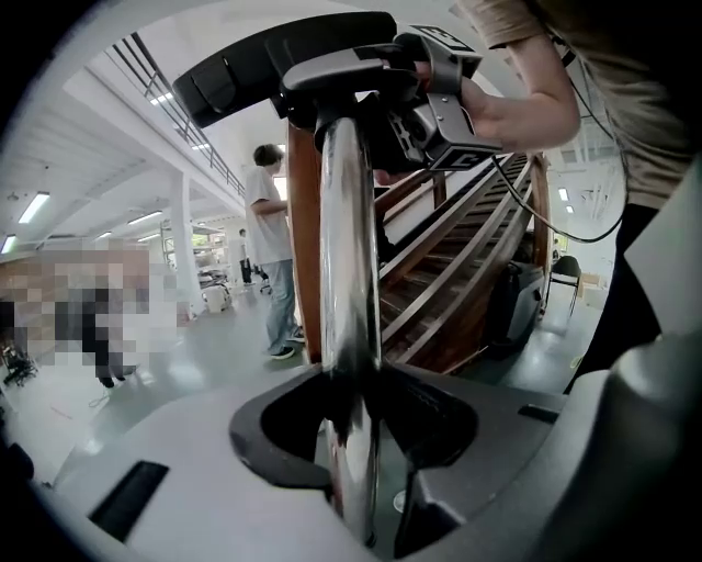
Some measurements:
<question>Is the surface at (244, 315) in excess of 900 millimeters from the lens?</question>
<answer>yes</answer>
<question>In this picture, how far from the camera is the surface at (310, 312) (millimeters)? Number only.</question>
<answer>353</answer>
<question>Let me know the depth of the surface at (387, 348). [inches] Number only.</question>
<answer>21.6</answer>
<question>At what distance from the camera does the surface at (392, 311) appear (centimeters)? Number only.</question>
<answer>113.2</answer>
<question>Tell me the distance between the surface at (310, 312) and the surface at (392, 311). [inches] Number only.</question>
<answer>34.6</answer>
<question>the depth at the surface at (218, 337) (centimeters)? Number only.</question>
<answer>159.0</answer>
